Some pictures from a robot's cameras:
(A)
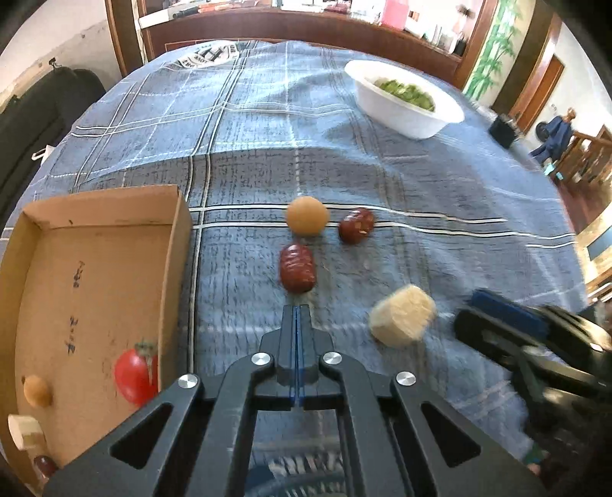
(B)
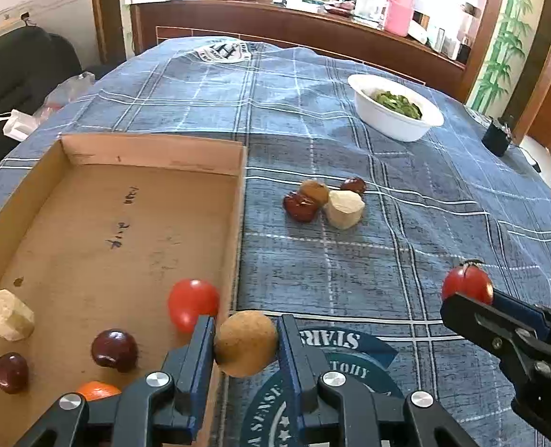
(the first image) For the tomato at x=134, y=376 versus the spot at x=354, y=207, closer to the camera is the tomato at x=134, y=376.
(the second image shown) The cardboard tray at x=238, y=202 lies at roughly 22cm from the camera.
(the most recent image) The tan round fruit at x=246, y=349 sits 10cm from the camera.
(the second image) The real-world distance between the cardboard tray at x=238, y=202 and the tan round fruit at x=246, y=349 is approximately 13cm.
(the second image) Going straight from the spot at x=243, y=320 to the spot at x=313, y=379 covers 4cm.
